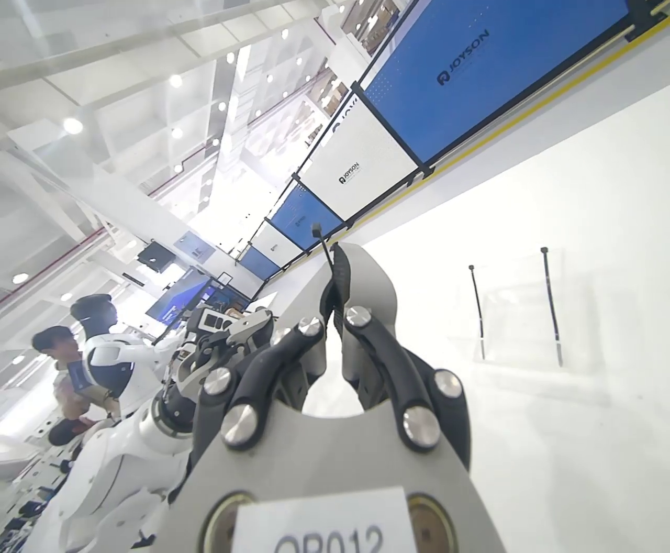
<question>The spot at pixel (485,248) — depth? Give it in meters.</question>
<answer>0.339 m.</answer>
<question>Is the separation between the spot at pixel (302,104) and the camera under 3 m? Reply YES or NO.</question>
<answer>NO.</answer>
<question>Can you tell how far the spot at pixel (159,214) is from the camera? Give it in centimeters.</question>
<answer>540.5 cm.</answer>
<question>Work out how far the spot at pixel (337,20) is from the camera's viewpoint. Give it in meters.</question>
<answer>6.922 m.</answer>
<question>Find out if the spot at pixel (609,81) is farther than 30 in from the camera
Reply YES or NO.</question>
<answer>YES.</answer>
